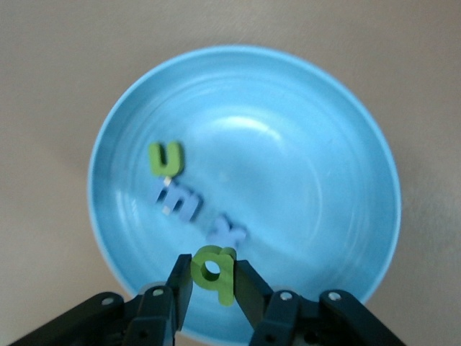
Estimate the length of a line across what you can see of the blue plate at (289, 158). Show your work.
True span: about 19.0 cm
Opposite edges: (90, 167), (397, 176)
Span in the image = sqrt((397 - 90)^2 + (176 - 167)^2) = 307 px
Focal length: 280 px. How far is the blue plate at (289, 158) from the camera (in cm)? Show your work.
Depth = focal length * true span / span in the image = 280 * 19.0 / 307 = 17.3 cm
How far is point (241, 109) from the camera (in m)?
0.180
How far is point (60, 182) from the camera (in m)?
0.229
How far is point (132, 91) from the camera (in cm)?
17.1
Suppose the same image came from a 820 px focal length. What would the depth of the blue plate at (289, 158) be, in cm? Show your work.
Depth = focal length * true span / span in the image = 820 * 19.0 / 307 = 50.7 cm
